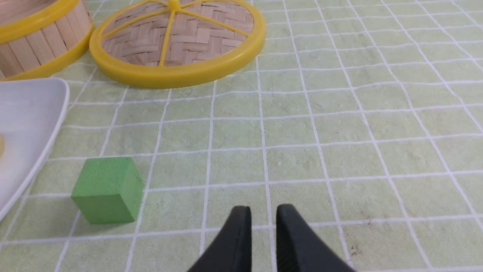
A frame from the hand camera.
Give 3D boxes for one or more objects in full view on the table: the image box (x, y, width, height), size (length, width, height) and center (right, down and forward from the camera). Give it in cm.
1. green block: [71, 157, 73, 67]; [3.6, 3.4, 3.6]; [-9.6, 4.2, 25.7] cm

